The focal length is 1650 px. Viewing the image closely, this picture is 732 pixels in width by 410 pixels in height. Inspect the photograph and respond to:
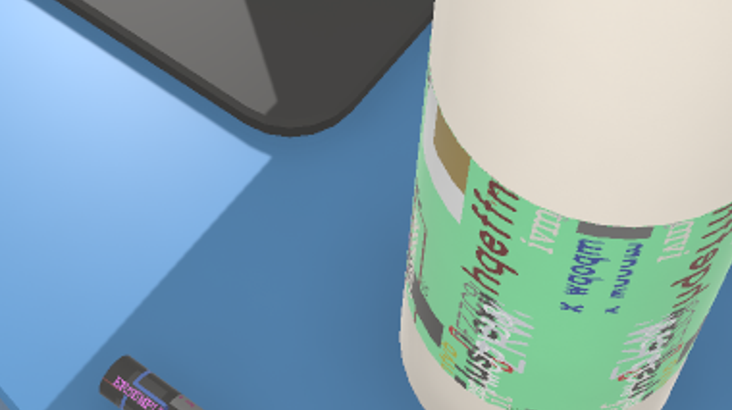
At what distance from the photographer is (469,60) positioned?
348 mm

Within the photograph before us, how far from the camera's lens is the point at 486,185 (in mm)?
377

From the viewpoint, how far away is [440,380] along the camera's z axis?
48.3 cm

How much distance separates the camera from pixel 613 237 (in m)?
0.37
